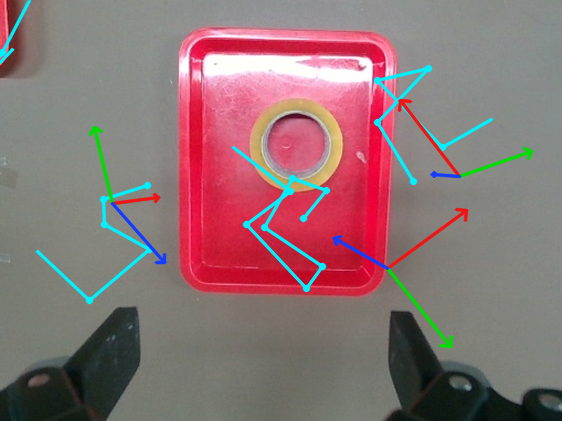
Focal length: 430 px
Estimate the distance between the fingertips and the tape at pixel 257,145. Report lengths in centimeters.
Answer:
35.4 cm in a straight line.
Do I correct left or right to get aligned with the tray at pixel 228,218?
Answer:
Hmm, left.
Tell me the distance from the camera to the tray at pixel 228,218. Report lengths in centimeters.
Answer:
About 56.8 cm from the camera.
